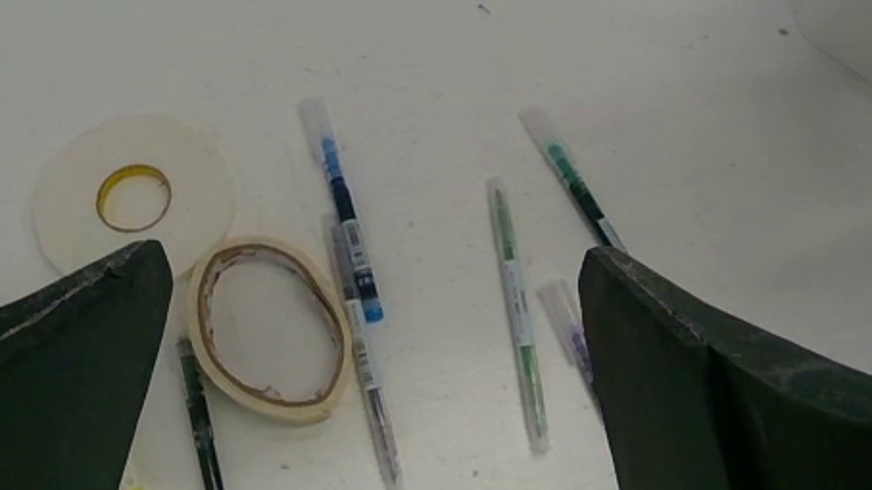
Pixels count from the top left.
the masking tape at x=269, y=404 grip opening = 80 millimetres
deeper object, the green pen at x=500, y=206 vs the masking tape at x=269, y=404 = the green pen
